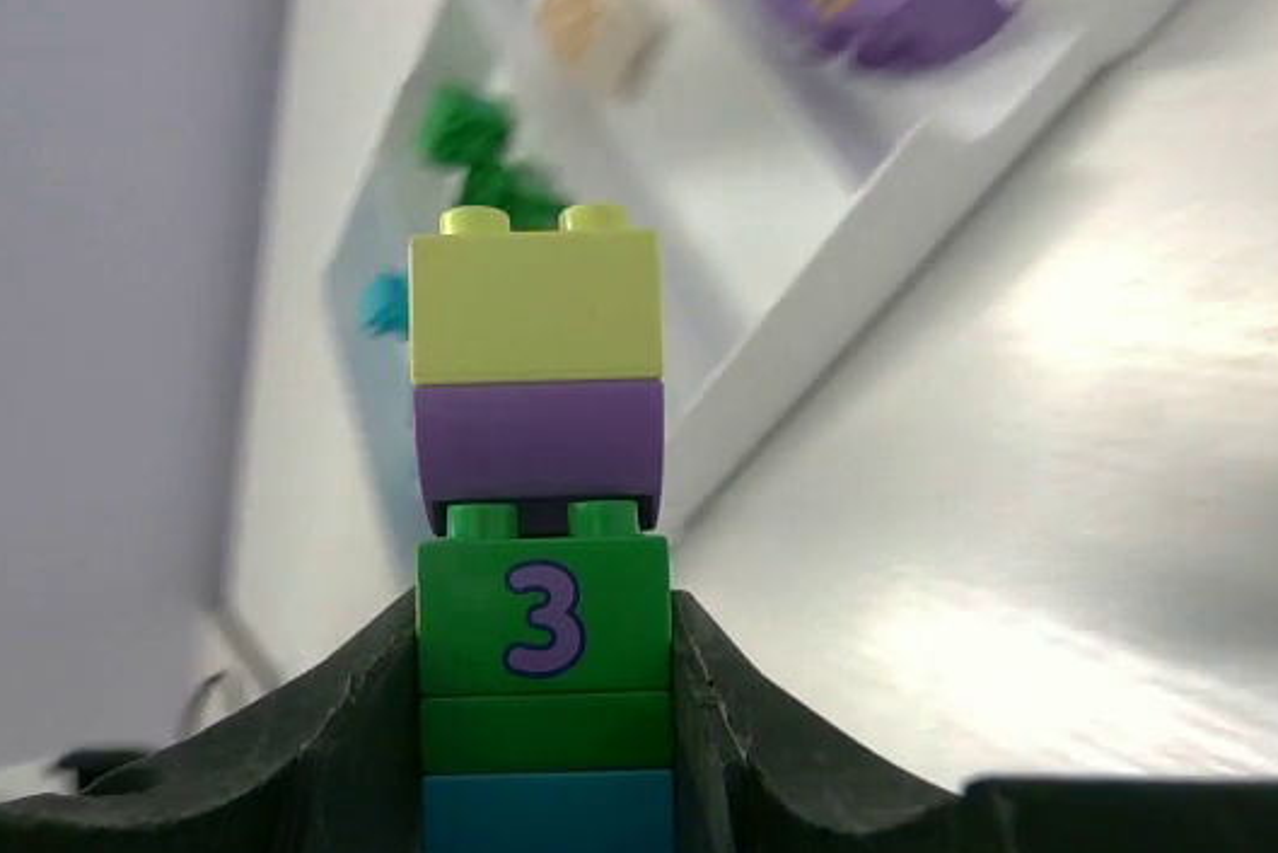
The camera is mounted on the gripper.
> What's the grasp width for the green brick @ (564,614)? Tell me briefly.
Approximately 1.9 cm.
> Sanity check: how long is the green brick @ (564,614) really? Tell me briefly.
That's around 3.2 cm.
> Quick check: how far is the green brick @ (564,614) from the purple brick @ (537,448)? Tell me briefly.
Estimated: 2.1 cm.
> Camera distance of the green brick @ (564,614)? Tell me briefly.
About 12.0 cm.
